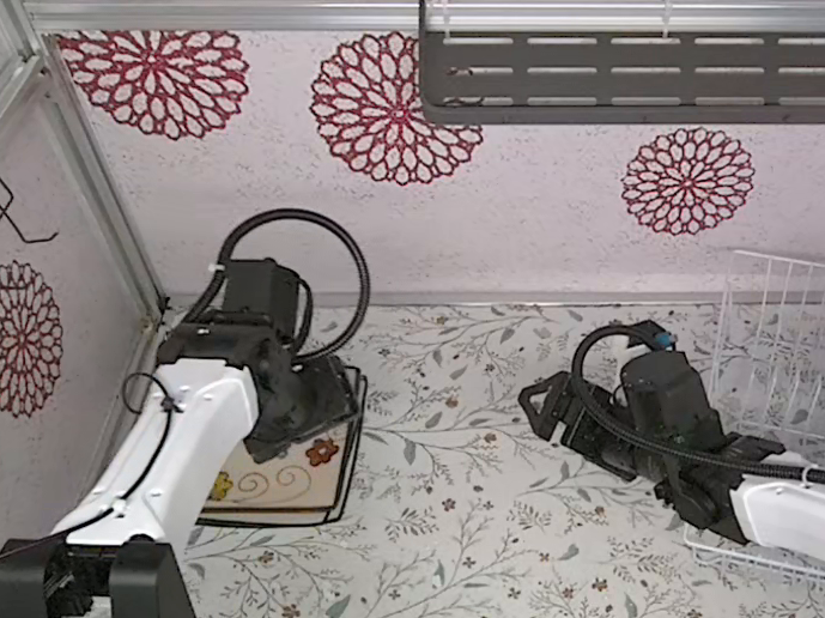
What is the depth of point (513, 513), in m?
1.02
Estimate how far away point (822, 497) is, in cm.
61.9
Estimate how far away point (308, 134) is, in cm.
107.2
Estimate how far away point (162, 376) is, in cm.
61.3
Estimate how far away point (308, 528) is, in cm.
100.3
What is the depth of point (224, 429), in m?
0.60
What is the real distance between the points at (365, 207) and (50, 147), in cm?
36.7
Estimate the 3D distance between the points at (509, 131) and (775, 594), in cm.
62.3
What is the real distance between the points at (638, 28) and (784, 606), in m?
0.63
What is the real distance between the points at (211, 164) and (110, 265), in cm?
20.9
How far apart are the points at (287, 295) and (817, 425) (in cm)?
66.1
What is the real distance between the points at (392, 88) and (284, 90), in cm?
12.5
